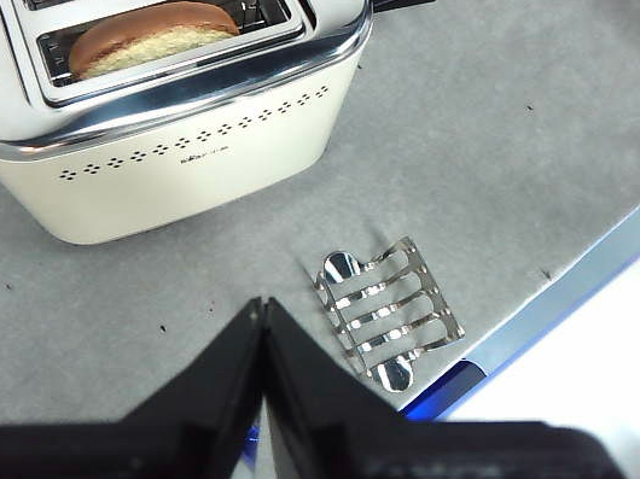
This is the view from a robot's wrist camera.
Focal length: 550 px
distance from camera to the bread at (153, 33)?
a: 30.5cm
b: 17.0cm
a
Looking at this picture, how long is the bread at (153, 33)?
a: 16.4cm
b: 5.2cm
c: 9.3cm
c
